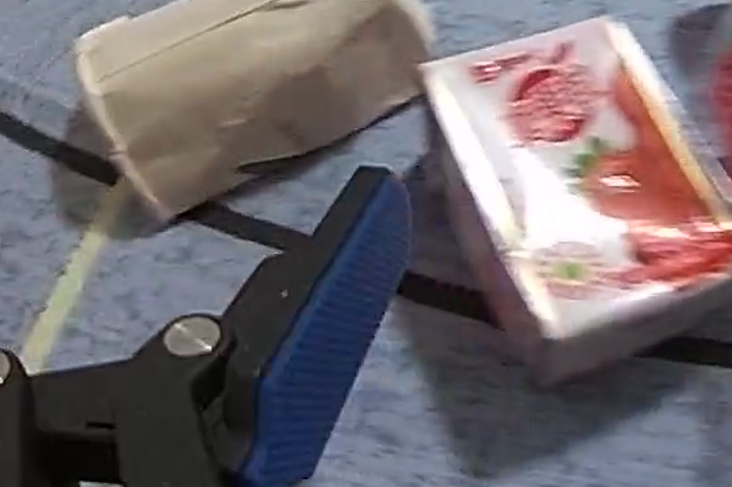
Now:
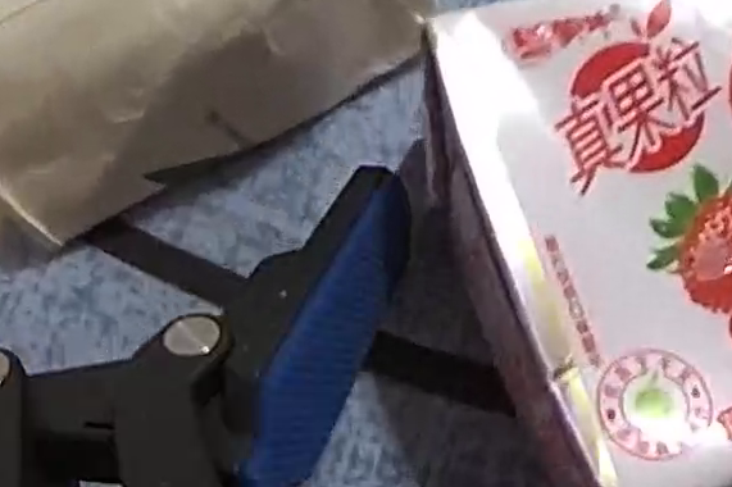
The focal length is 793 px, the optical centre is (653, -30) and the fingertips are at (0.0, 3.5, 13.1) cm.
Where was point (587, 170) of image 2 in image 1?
[519, 143]
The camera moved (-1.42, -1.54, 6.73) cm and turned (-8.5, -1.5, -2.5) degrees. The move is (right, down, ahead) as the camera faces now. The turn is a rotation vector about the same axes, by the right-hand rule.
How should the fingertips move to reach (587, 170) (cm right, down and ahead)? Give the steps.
In image 1: (519, 143)
Lens distortion: small
With the camera's turn undone = (519, 143) rotated by (8.5, 1.5, 2.5) degrees = (538, 17)
Disparity in y = 17 - 170 = -153 px
Pixels from centre = 17 - (-30) = 47 px
Depth = (focal length * move down - pixels from centre * move ahead) / disparity = (793 * (-1.54) - 47 * 6.73) / (-153) = (-1221.22 - 316.31) / (-153) = -1537.53 / (-153) = 10.0 cm
Right of the camera = (x - centre x) * depth / focal length = (587 - 653) * 10.0 / 793 = -0.8 cm
Down from the camera = (y - centre y) * depth / focal length = (170 - (-30)) * 10.0 / 793 = 2.5 cm
From the fingertips = (right, down, depth) - fingertips = (-0.8, 2.5, 10.0) - (0.0, 3.5, 13.1) = (-0.8, -1.0, -3.1) cm
Between the fingers? maybe
